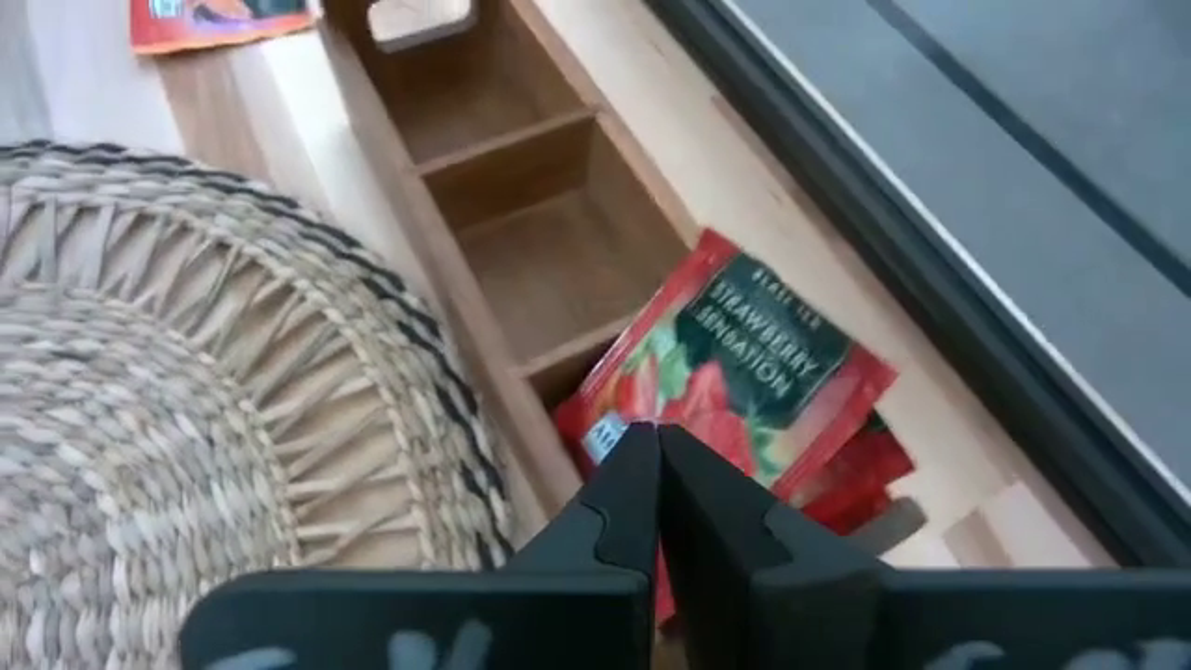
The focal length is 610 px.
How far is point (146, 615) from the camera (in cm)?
16.7
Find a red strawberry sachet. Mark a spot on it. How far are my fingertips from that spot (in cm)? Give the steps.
Where the fingertips would meet: at (657, 442), depth: about 10.9 cm
Red strawberry sachet: at (730, 363), depth: about 14.8 cm
Forward = object depth - fingertip depth = 14.8 - 10.9 = 3.9 cm
Right of the fingertips: about 2.2 cm
Down from the fingertips: about -1.2 cm
Distance = sqrt(forward^2 + right^2 + down^2) = sqrt(3.9^2 + 2.2^2 + (-1.2)^2) = 4.6 cm
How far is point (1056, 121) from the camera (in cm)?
154.6
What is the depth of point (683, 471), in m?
0.084
